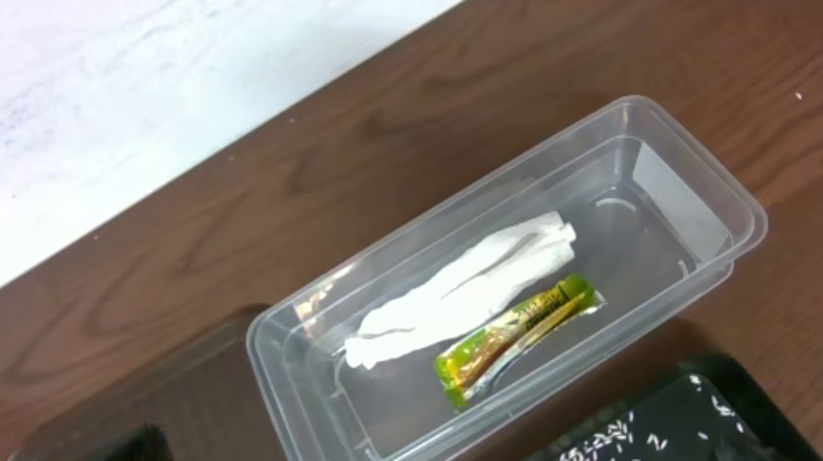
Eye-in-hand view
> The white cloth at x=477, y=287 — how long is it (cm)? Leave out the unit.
19.8
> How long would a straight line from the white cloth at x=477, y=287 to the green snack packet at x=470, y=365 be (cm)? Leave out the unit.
6.0
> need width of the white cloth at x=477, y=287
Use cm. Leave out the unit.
5.1
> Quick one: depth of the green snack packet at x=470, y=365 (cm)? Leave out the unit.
40.0
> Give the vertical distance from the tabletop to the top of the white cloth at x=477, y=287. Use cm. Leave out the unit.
3.7
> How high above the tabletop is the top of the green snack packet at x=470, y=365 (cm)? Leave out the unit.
3.0
